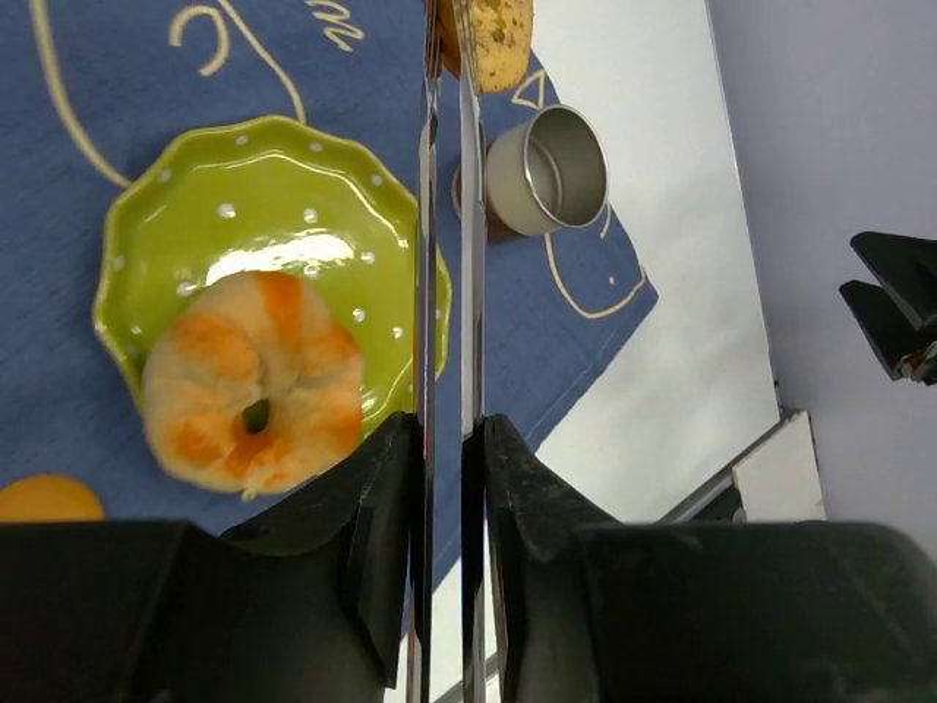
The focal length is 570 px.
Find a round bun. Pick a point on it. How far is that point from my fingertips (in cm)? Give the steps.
Where the fingertips would meet: pixel (450, 422), depth ≈ 14.9 cm
Round bun: pixel (258, 344), depth ≈ 26.1 cm
Ahead = object depth - fingertip depth = 26.1 - 14.9 = 11.2 cm
Right of the fingertips ≈ -9.2 cm
Down from the fingertips ≈ -2.3 cm
Straight-line distance = sqrt(ahead^2 + right^2 + down^2) = sqrt(11.2^2 + (-9.2)^2 + (-2.3)^2) = 14.7 cm
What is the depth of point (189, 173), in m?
0.29
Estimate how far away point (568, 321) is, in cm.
46.4
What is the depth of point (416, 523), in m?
0.11
